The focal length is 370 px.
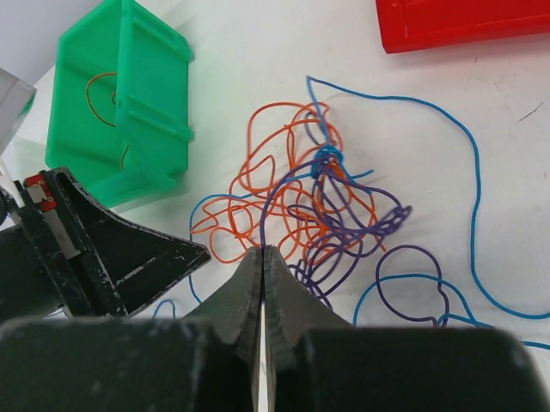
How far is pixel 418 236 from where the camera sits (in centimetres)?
22.4

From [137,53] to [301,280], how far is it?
0.230m

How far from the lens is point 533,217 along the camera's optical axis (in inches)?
7.65

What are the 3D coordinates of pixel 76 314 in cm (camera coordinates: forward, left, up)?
(19.3, 10.6, -5.8)

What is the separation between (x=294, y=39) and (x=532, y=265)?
23.6 cm

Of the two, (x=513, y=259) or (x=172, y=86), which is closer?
(x=513, y=259)

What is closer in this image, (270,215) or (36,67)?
(270,215)

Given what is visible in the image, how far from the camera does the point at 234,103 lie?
33.2 cm

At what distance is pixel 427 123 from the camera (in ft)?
0.769

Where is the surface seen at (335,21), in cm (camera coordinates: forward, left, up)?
(28.9, -4.7, 14.3)

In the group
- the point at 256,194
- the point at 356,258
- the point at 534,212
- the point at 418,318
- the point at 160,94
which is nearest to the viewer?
the point at 534,212

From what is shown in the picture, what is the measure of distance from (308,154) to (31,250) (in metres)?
0.186

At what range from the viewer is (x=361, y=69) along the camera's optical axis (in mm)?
268

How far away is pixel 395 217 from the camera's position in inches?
9.19

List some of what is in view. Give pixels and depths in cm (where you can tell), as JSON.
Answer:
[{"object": "purple strand", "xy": [264, 215]}, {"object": "knot", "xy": [327, 158], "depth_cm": 26.3}, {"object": "long blue strand", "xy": [478, 172]}]

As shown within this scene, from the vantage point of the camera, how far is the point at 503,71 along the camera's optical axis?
217mm

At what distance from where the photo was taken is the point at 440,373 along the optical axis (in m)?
0.030

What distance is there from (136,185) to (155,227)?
48 millimetres
